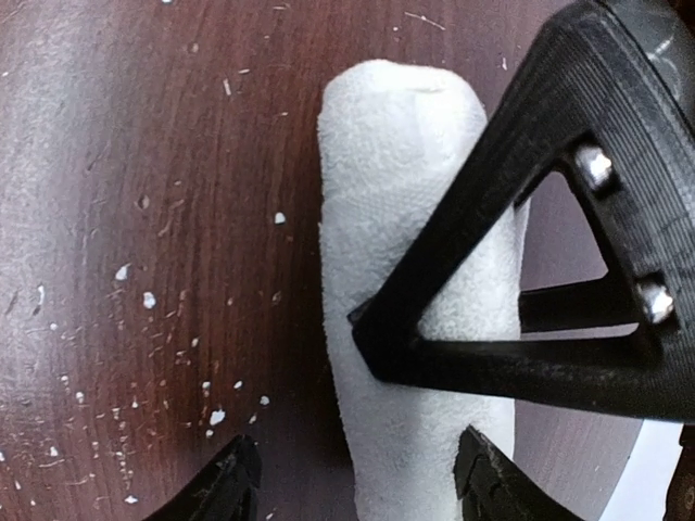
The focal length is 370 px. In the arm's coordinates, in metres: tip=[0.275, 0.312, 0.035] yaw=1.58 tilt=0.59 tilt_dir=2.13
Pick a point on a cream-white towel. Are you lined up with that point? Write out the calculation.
Cream-white towel: at (402, 163)
Spot straight below the gripper: (353, 449)
Gap right in the image ≈ 0.006 m
Gap up in the image ≈ 0.076 m
Image right, in the arm's axes = (cos(yaw), sin(yaw)) = (cos(1.58), sin(1.58)) = (-0.009, 1.000)
Image up, in the arm's axes = (-sin(yaw), cos(yaw)) = (-1.000, -0.009)
Move = gap right · image right + gap up · image up = 0.006 · (-0.009, 1.000) + 0.076 · (-1.000, -0.009) = (-0.076, 0.005) m
Goal = tip + move = (0.275, 0.312) + (-0.076, 0.005) = (0.199, 0.317) m
Length of the move = √((-0.076)² + 0.005²) = 0.076 m
Lined up (within 0.02 m)? 0.076 ≥ 0.02, so no
